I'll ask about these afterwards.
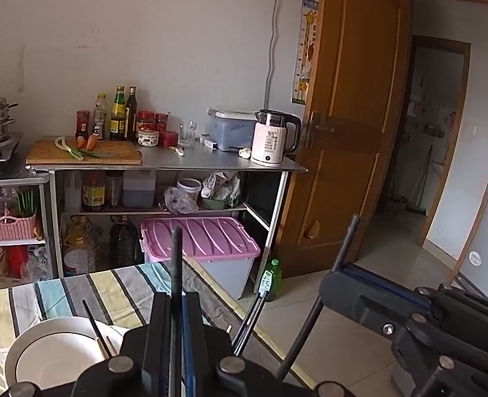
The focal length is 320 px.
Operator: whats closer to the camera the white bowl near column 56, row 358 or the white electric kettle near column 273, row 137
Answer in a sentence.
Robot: The nearer to the camera, of the white bowl near column 56, row 358 and the white electric kettle near column 273, row 137, is the white bowl.
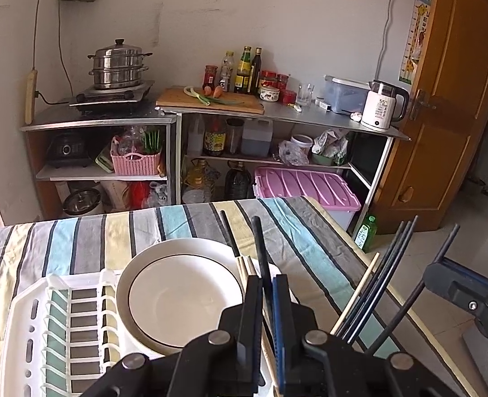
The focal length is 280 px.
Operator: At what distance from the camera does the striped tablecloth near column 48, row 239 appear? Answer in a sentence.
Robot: The striped tablecloth near column 48, row 239 lies at roughly 0.39 m from the camera.
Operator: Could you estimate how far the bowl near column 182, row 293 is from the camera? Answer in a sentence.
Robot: From the viewpoint of this photo, the bowl near column 182, row 293 is 0.29 m away.
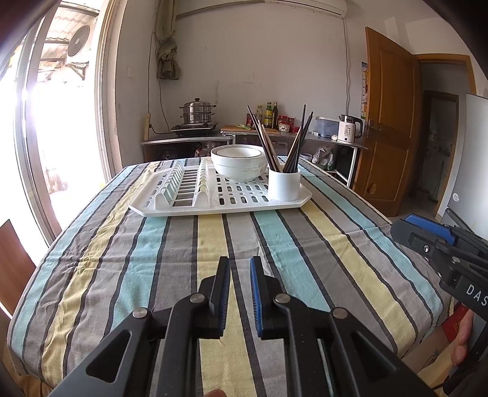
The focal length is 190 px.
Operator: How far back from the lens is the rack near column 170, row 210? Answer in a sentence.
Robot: The z-distance from the camera to the rack near column 170, row 210 is 0.33 m.
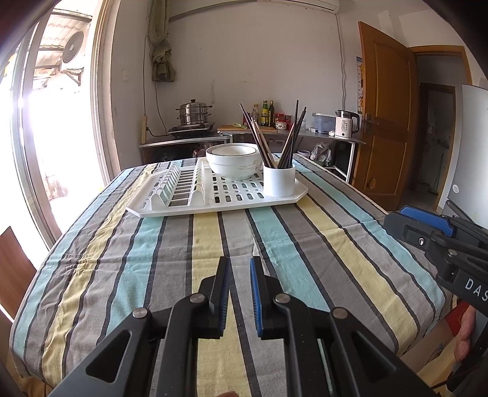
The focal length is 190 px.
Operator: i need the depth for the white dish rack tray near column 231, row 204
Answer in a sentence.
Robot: From the viewpoint of this photo, the white dish rack tray near column 231, row 204 is 0.36 m away.
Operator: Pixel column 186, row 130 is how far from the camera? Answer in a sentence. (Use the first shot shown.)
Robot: The range from the camera to pixel column 186, row 130 is 1.54 m.
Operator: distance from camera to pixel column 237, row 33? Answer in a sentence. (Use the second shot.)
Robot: Measured from the camera, pixel column 237, row 33 is 1.27 m away.
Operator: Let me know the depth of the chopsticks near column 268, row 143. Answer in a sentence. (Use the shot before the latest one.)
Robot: The distance from the camera to the chopsticks near column 268, row 143 is 0.39 m.
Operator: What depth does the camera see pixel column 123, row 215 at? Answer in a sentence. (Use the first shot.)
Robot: From where the picture was taken, pixel column 123, row 215 is about 1.54 m away.
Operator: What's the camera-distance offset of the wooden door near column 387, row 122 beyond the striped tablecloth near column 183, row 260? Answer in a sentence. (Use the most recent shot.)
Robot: The wooden door near column 387, row 122 is more remote from the camera than the striped tablecloth near column 183, row 260 by 0.94 m.
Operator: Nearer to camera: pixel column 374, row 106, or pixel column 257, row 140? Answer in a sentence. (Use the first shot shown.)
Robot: Checking pixel column 374, row 106 against pixel column 257, row 140, the one with less depth is pixel column 257, row 140.
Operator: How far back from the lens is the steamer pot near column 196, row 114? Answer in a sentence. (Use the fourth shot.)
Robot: In camera coordinates, the steamer pot near column 196, row 114 has a depth of 1.32 m.
